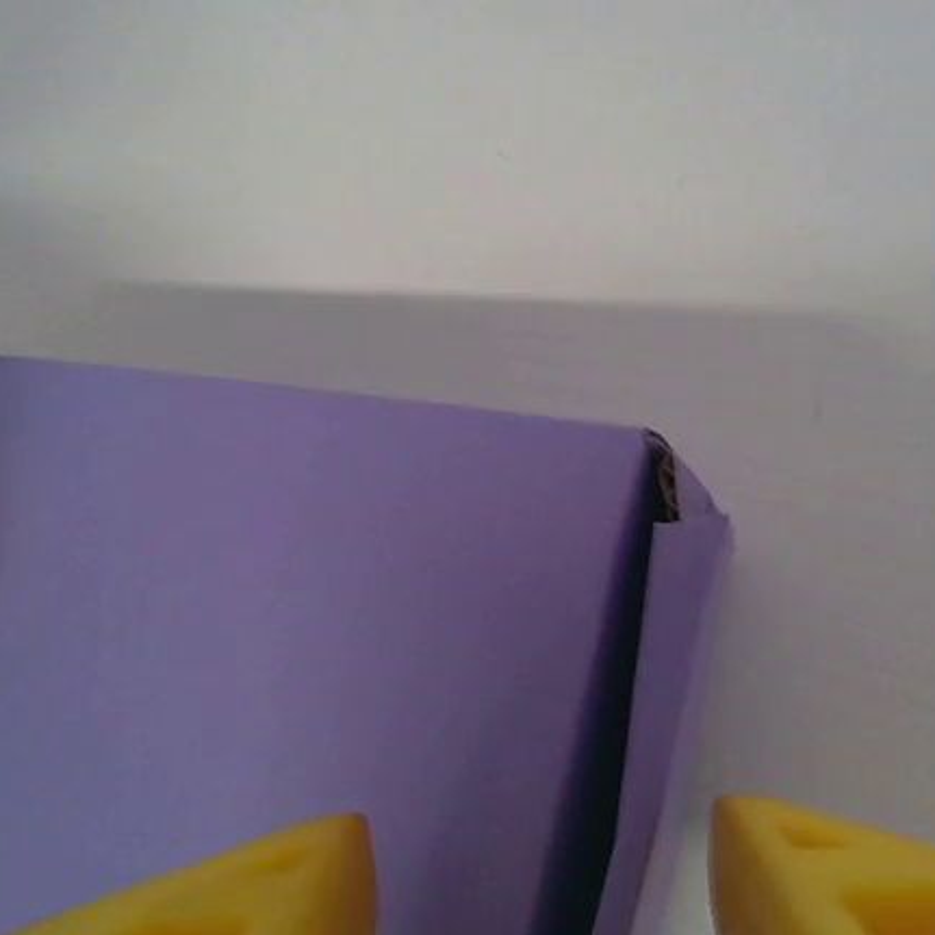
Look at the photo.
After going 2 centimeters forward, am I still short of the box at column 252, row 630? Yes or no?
Yes
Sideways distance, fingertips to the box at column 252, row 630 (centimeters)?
Left 4.1 centimeters
